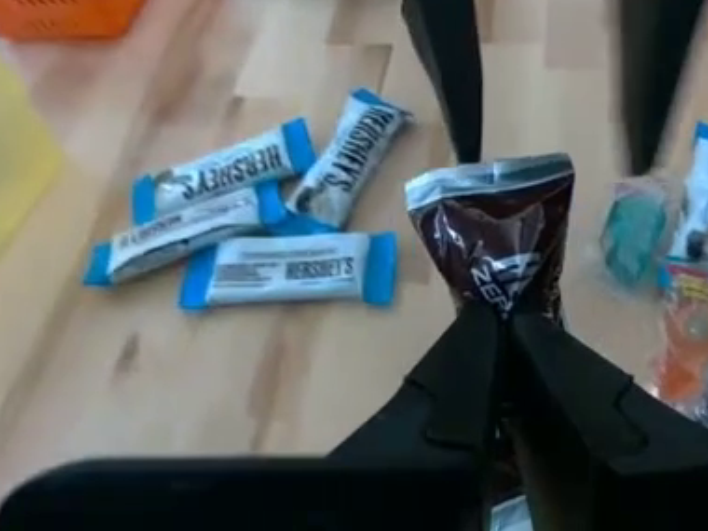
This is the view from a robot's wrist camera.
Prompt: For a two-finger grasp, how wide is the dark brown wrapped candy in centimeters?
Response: 2.7

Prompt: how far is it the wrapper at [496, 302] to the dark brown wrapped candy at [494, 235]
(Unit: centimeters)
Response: 1.2

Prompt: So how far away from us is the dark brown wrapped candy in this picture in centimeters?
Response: 10.7

